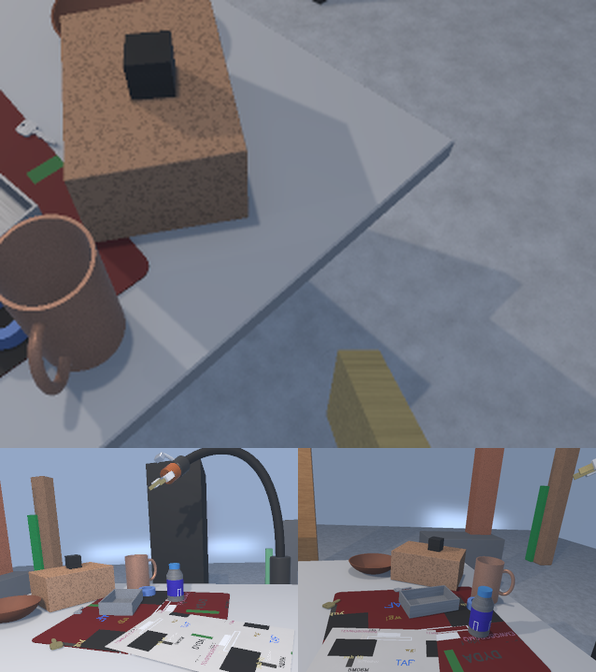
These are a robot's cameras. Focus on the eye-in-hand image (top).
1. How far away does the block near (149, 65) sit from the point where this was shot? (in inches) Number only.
18.6
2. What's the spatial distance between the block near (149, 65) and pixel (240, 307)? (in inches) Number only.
8.4
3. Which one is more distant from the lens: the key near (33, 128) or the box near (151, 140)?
key
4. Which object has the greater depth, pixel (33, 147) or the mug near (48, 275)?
pixel (33, 147)
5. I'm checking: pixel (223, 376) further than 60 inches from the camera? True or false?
false
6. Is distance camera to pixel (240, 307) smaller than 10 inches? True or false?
false
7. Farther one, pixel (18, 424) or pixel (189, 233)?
pixel (189, 233)
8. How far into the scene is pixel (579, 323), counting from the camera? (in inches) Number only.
49.6
